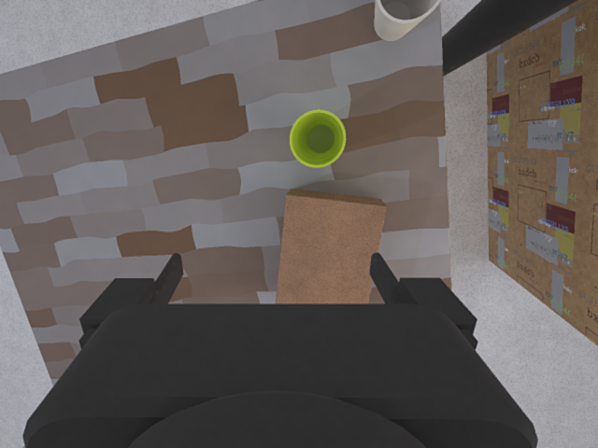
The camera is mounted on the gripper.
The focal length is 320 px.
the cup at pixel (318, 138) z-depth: 47.5 centimetres
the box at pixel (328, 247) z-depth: 46.2 centimetres
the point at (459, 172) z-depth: 115.0 centimetres
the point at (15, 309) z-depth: 153.1 centimetres
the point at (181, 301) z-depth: 57.9 centimetres
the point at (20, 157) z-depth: 53.7 centimetres
